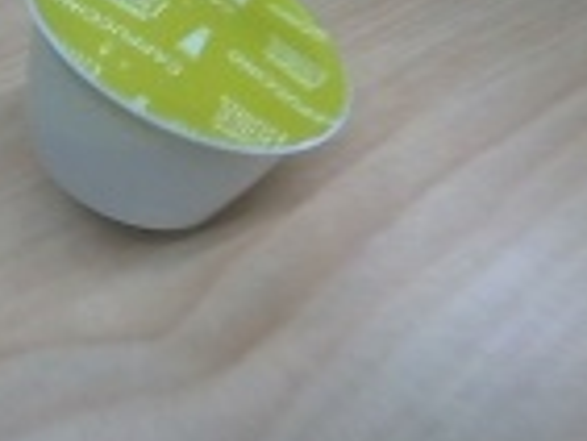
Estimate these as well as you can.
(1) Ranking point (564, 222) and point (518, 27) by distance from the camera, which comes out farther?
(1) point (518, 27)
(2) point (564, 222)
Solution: 1
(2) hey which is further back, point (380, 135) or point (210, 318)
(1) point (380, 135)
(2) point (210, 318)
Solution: 1
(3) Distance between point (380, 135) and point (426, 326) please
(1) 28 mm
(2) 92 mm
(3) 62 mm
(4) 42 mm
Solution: 4
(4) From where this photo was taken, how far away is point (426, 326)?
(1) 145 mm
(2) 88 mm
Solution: 1
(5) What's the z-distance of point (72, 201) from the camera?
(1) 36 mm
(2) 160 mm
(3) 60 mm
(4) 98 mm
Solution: 2
